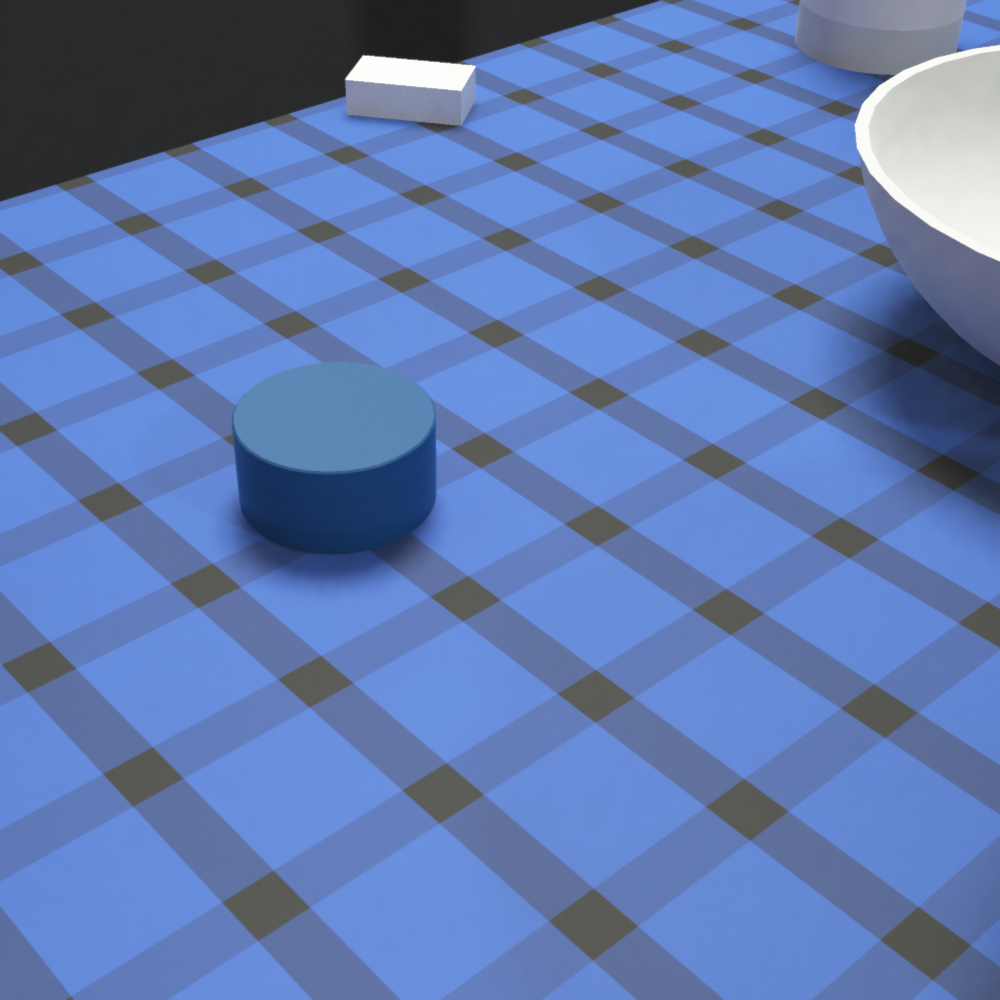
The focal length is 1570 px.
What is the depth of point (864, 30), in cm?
51.7
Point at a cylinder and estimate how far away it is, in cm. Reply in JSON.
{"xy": [335, 457], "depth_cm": 30.2}
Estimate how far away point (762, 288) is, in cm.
40.2
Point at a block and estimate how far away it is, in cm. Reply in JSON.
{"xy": [410, 90], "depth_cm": 47.9}
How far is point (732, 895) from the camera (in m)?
0.24
